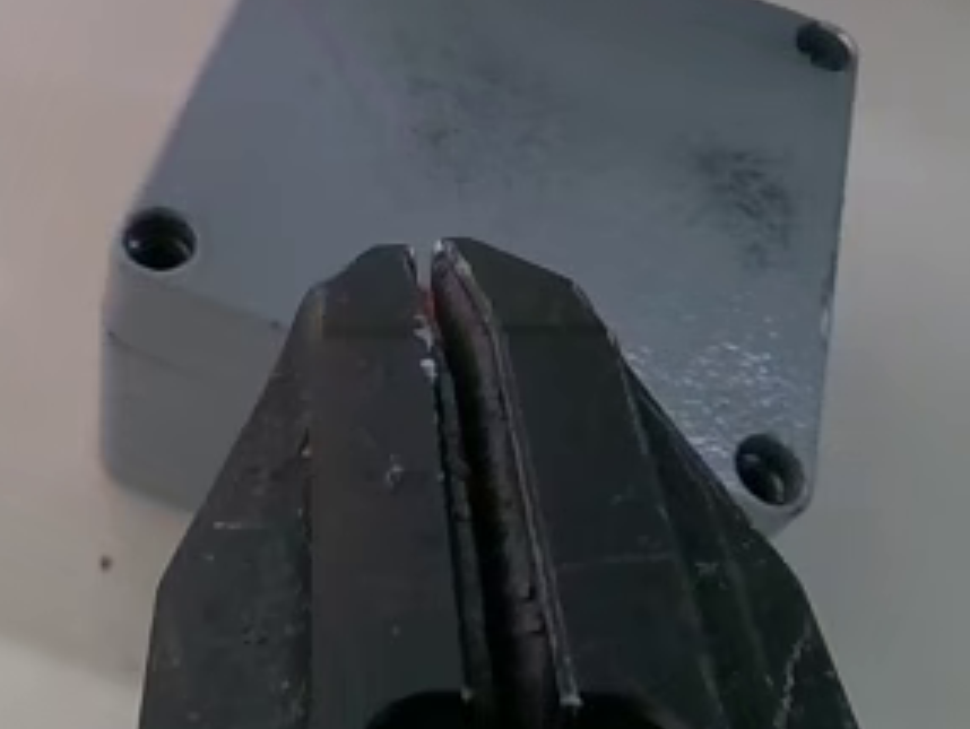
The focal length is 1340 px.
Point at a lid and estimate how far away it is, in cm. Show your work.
Position in the image: (517, 120)
Endpoints: (202, 72), (837, 244)
Apparent size = √((837 − 202)² + (244 − 72)²) = 658 px
Physical size ≈ 7.6 cm
Distance = focal length × physical size ÷ apparent size = 1340 × 7.6 ÷ 658 = 15.5 cm
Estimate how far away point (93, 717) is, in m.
0.161
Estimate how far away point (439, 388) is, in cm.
7.4
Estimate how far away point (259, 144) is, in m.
0.146
